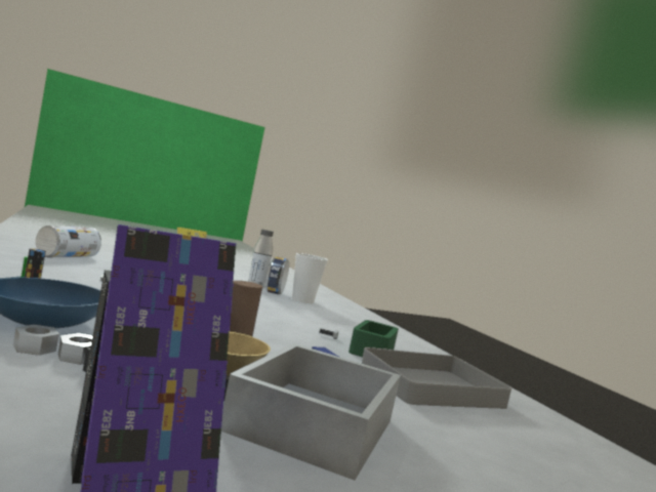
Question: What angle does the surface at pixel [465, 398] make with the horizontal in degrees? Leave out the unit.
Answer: 90

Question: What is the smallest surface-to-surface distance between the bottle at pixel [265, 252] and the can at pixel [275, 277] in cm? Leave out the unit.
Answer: 1.4

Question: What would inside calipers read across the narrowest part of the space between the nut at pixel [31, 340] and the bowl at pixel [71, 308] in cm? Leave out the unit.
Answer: 2.1

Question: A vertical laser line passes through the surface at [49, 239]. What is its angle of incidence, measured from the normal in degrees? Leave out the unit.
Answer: 90

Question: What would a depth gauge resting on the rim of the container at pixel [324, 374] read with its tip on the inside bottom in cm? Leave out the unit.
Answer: 4.5

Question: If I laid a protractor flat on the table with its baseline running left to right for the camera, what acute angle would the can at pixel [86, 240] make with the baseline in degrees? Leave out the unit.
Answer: 70

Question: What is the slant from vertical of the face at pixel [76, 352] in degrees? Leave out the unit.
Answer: 0

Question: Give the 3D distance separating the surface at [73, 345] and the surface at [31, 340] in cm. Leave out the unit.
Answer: 4.5

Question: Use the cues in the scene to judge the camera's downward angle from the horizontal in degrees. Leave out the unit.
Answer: 4

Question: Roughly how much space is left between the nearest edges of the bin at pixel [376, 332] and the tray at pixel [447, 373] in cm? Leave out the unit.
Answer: 2.3

